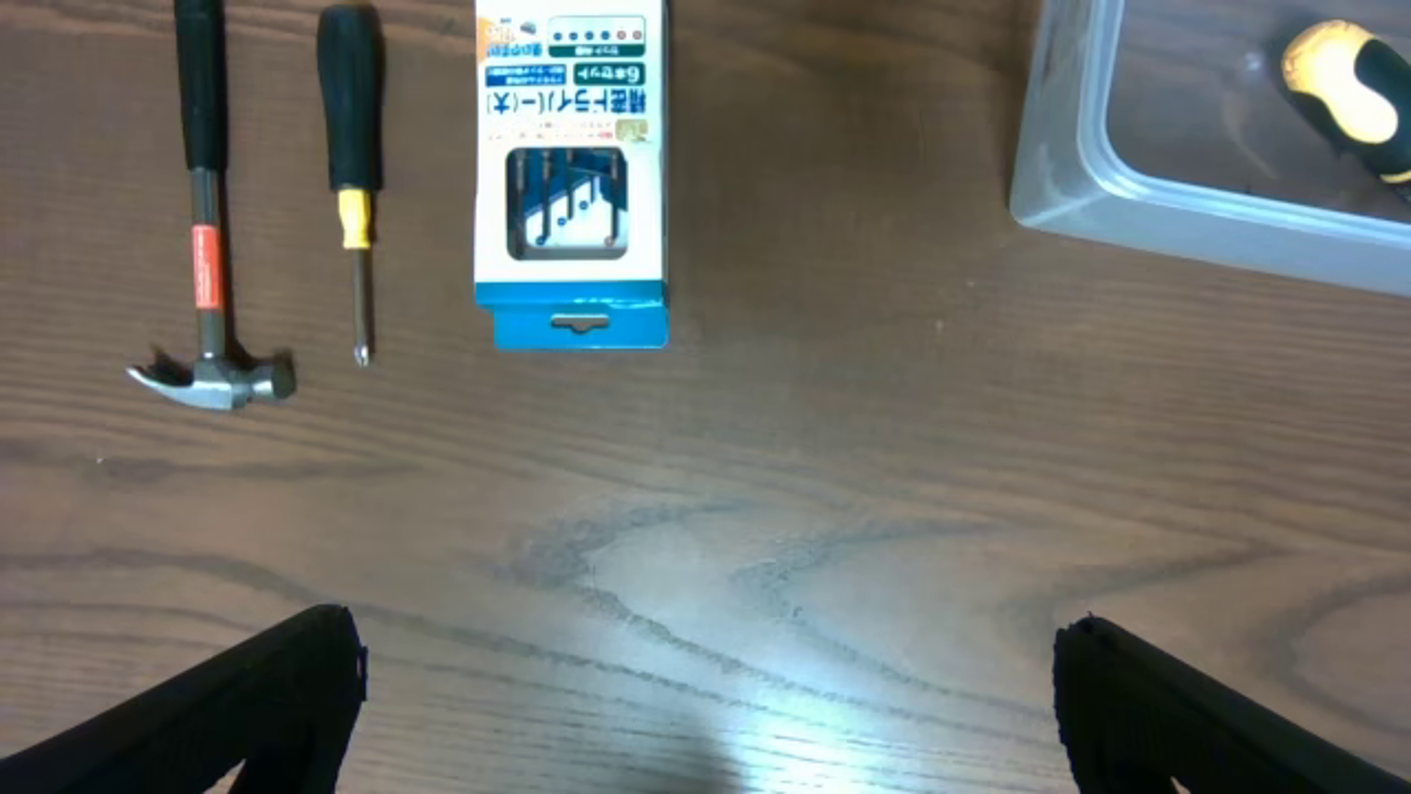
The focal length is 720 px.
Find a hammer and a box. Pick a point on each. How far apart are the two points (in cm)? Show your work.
Hammer: at (228, 382), depth: about 30.3 cm
Box: at (569, 54), depth: about 28.2 cm
Offset across the image: about 19.8 cm
Depth offset = 30.3 - 28.2 = 2.1 cm
Total distance = sqrt(offset across the image^2 + depth offset^2) = sqrt(19.8^2 + 2.1^2) = 19.9 cm
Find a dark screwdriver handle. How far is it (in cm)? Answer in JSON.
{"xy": [349, 31], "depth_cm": 29.8}
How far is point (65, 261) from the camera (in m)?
0.321
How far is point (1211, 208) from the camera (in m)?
0.203
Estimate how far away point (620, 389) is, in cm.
30.7
